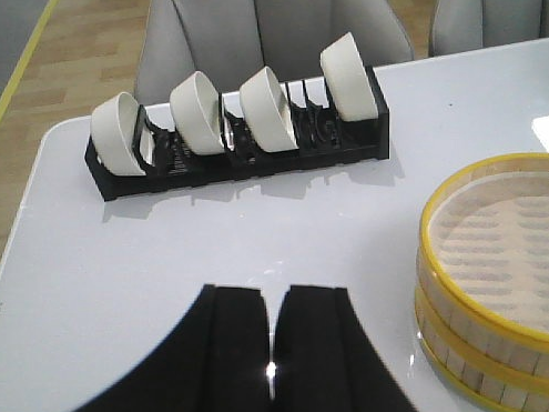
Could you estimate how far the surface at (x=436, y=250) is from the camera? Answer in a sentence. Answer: The distance from the camera to the surface at (x=436, y=250) comes out to 19.7 inches.
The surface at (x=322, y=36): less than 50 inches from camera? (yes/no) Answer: Yes.
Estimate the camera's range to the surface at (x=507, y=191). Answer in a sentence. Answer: From the lens, the surface at (x=507, y=191) is about 21.2 inches away.
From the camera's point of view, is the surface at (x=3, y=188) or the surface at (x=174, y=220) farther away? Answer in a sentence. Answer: Depth comparison of the surface at (x=174, y=220) and the surface at (x=3, y=188): the farther is the surface at (x=3, y=188).
